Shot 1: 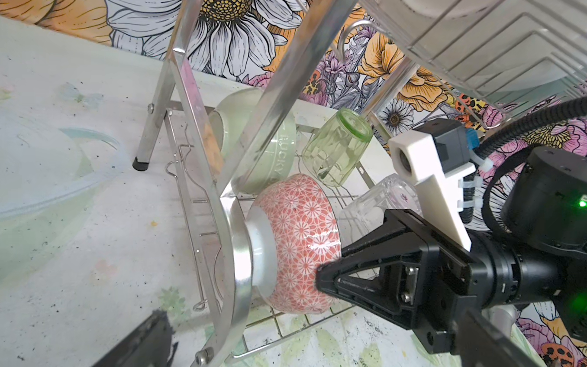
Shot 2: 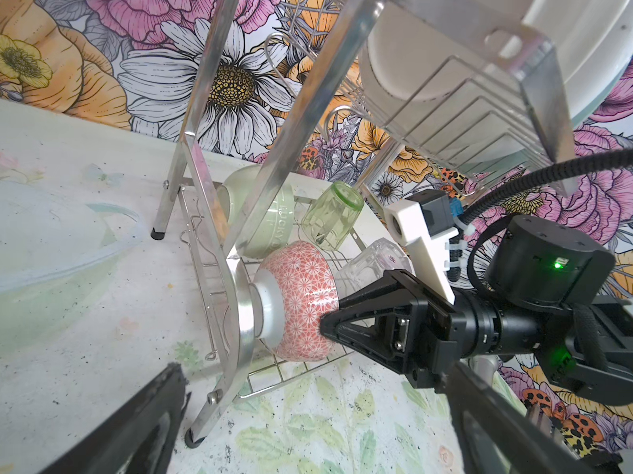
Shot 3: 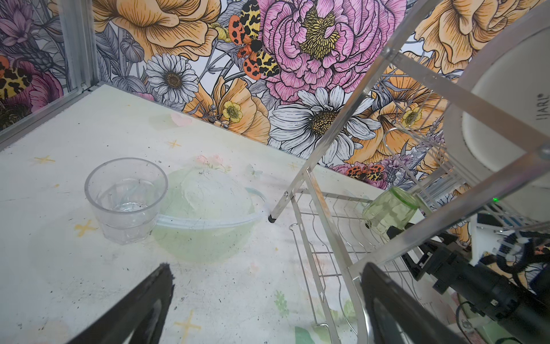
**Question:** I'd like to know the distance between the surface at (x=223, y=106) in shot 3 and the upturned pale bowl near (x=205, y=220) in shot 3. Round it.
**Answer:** 33 cm

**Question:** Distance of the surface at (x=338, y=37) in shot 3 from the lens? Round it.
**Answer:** 46 cm

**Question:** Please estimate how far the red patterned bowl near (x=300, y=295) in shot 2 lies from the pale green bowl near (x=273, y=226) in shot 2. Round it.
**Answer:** 10 cm

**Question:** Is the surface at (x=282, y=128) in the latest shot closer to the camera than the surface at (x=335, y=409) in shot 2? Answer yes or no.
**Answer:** no

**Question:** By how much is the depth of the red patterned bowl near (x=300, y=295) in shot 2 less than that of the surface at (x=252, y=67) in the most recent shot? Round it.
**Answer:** 26 cm

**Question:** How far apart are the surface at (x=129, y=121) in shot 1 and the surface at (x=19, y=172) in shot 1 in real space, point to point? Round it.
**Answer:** 13 cm

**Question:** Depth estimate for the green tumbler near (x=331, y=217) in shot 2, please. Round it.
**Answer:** 43 cm

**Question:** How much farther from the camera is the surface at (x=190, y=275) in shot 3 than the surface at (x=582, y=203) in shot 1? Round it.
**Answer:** 10 cm

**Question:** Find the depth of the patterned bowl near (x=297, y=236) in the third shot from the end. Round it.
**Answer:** 22 cm

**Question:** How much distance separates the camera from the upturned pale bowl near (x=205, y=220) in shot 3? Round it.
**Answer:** 35 cm

